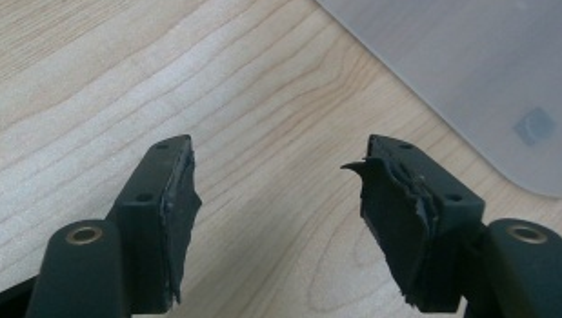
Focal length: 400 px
The camera sees the box @ (x=493, y=55) at a depth of 17.5 cm.
In the comparison between the point at (x=224, y=251) and the point at (x=313, y=24), the closer to the camera is the point at (x=224, y=251).
The point at (x=453, y=139) has a depth from the camera of 15.8 cm.
In camera coordinates, the point at (x=548, y=75) has a depth of 17.7 cm.
In this image, the depth of the point at (x=250, y=106) is roughly 14.8 cm.
Relative to the camera, the point at (x=233, y=140) sits at a depth of 14.2 cm.
Straight-line distance, the box @ (x=493, y=55) to the point at (x=224, y=251): 14.0 cm.
Relative to the camera, the point at (x=266, y=133) sits at a depth of 14.5 cm.
